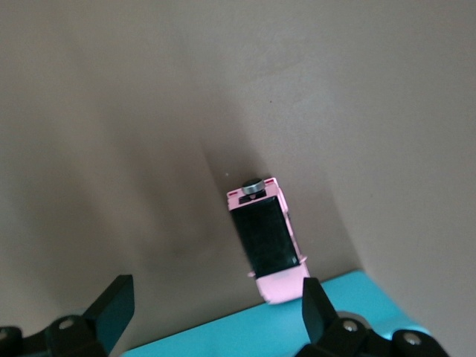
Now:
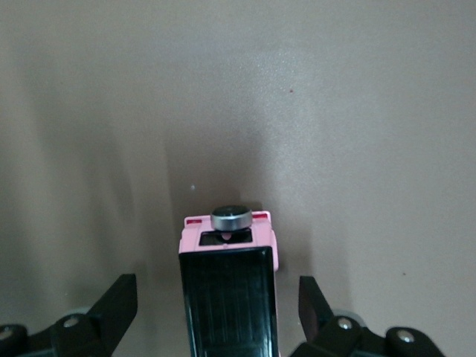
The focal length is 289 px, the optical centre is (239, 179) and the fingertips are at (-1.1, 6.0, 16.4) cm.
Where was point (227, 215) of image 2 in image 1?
[250, 185]
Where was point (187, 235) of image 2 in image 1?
[231, 201]
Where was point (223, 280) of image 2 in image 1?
[256, 218]
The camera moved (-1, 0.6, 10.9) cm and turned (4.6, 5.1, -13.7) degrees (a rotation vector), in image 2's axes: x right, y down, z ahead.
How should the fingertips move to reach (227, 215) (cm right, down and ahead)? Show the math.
Match in image 1: (250, 185)
Lens distortion: small
With the camera's turn undone = (250, 185) rotated by (-4.6, -5.1, 13.7) degrees = (220, 207)
Parallax in y = 207 - 215 = -8 px, too small to triangulate
Depth by eye ≈ 14.4 cm
Right of the camera = (x - centre x) * depth / focal length = (227 - 239) * 14.4 / 289 = -0.6 cm
Down from the camera = (y - centre y) * depth / focal length = (215 - 179) * 14.4 / 289 = 1.8 cm
Offset = (right, down, depth) - fingertips = (-0.6, 1.8, 14.4) - (-1.1, 6.0, 16.4) = (0.5, -4.2, -2.0) cm
If I closed now, would that point be between the fingertips? no
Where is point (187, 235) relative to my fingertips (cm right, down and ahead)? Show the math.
Match in image 1: (231, 201)
Lens distortion: small, but the shift is too small to rely on once the turn is undone
Depth by eye ≈ 14.6 cm
Right of the camera = (x - centre x) * depth / focal length = (187 - 239) * 14.6 / 289 = -2.6 cm
Down from the camera = (y - centre y) * depth / focal length = (235 - 179) * 14.6 / 289 = 2.8 cm
Offset = (right, down, depth) - fingertips = (-2.6, 2.8, 14.6) - (-1.1, 6.0, 16.4) = (-1.5, -3.2, -1.8) cm
If I closed now, would that point be between the fingertips? no
